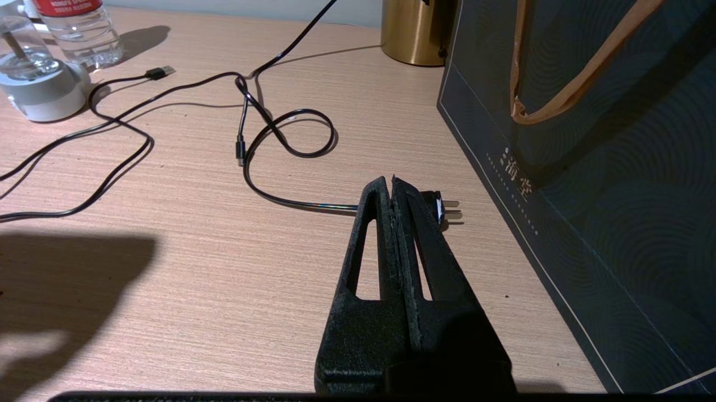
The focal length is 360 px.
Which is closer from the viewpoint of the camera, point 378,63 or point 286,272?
point 286,272

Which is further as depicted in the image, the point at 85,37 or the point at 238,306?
the point at 85,37

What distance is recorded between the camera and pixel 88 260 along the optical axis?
26.5cm

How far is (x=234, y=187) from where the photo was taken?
1.059 ft

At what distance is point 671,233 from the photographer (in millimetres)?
165

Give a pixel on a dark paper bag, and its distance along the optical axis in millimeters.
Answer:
(604,183), 198 millimeters

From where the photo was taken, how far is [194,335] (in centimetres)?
23.0

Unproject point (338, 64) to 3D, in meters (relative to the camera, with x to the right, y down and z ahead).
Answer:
(-0.028, -0.187, 0.485)

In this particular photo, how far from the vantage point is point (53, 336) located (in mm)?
226

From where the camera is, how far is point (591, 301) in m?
0.221

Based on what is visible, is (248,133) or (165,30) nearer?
(248,133)

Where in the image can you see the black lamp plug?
(438, 207)

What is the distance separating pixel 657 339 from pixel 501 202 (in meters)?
0.151

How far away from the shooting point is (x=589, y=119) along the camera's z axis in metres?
0.201

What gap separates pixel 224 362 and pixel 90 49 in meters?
0.432

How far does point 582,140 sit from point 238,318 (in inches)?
9.43

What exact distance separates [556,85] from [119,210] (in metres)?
0.340

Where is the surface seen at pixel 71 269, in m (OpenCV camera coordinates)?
(-0.208, 0.047, 0.259)

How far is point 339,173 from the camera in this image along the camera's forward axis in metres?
0.341
